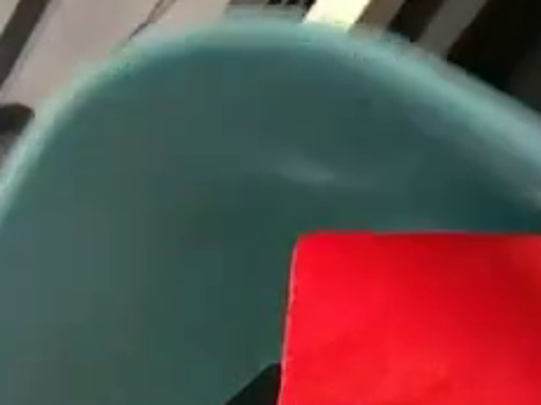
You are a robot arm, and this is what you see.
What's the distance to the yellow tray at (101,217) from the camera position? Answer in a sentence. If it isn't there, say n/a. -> n/a
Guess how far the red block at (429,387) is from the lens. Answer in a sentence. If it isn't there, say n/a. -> That's 7 cm.
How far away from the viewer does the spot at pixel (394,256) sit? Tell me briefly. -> Roughly 8 cm from the viewpoint.
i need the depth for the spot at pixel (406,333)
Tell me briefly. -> 8 cm.
